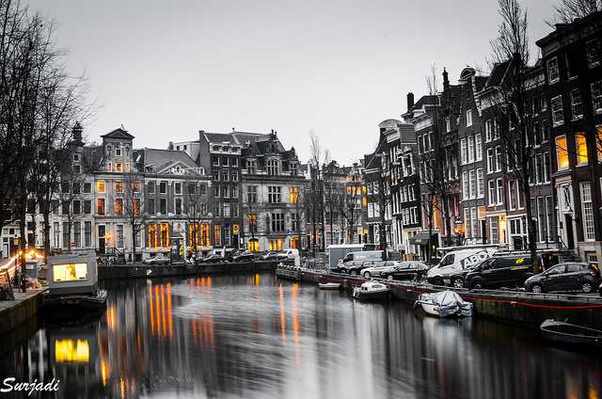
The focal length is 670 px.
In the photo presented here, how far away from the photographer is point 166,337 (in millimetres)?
36812

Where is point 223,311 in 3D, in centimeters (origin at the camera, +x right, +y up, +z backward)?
(-564, -811, -4897)

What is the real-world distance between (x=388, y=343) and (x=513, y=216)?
3206cm

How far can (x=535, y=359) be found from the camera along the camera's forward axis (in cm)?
2605

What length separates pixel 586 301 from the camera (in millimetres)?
28219

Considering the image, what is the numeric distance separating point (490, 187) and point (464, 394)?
45419 millimetres

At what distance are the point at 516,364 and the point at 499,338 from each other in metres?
5.53

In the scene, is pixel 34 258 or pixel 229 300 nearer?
pixel 229 300

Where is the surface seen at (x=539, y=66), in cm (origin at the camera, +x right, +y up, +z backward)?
(1927, 1075, -5441)

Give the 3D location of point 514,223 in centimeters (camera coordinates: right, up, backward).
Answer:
(1916, -215, -6028)

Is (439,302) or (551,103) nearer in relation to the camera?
(439,302)

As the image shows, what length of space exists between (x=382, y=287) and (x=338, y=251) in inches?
931

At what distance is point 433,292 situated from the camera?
42906mm

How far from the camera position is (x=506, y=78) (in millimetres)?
41219

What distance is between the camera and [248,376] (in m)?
25.6

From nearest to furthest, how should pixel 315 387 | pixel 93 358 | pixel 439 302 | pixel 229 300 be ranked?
pixel 315 387 → pixel 93 358 → pixel 439 302 → pixel 229 300

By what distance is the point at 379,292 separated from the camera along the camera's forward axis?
49.3 meters

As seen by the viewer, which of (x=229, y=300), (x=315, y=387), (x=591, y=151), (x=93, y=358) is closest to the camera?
(x=315, y=387)

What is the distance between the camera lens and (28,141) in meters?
36.4

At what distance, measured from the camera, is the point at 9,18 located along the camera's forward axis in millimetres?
31625

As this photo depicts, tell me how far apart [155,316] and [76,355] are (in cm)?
1537

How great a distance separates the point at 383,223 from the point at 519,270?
37.7 metres

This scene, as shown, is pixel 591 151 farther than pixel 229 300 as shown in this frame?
No
